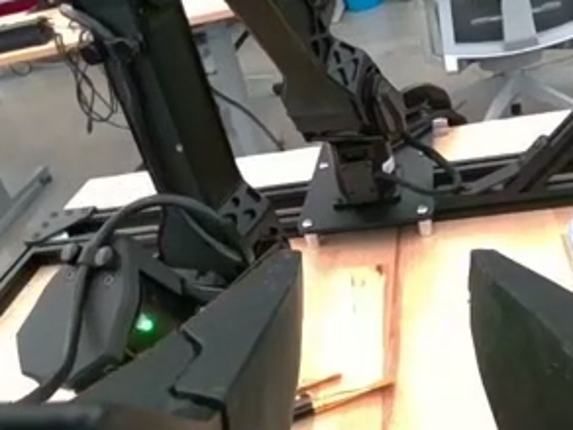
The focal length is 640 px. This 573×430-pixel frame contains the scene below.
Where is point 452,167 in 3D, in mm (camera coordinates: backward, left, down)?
(-596, -159, -45)

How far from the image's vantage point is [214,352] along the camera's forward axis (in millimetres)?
72

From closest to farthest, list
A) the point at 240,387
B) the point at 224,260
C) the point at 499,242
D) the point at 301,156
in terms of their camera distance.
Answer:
the point at 240,387, the point at 224,260, the point at 499,242, the point at 301,156

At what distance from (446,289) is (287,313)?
434 millimetres

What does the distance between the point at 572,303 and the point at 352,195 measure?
0.507 metres

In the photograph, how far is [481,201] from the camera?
22.13 inches

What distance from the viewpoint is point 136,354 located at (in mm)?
317

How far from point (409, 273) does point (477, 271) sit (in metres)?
0.440

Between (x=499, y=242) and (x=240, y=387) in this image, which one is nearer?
(x=240, y=387)

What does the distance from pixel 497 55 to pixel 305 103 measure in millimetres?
1789

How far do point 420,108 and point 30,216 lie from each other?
2.491 meters

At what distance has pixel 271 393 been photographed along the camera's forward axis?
0.267ft

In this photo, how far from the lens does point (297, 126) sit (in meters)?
0.538

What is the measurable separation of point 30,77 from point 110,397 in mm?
5265

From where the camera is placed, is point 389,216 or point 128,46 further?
point 389,216

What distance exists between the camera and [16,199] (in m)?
2.935

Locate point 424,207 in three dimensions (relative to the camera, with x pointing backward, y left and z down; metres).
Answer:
(-0.564, -0.125, -0.007)

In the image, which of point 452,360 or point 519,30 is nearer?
point 452,360

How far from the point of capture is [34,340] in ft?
1.103

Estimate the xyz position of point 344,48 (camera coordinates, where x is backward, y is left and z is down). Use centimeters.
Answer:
(-50.1, -4.7, -13.4)

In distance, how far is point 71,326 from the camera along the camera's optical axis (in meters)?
0.325

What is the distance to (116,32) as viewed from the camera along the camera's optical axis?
325mm

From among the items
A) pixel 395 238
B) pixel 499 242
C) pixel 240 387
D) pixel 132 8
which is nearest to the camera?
pixel 240 387
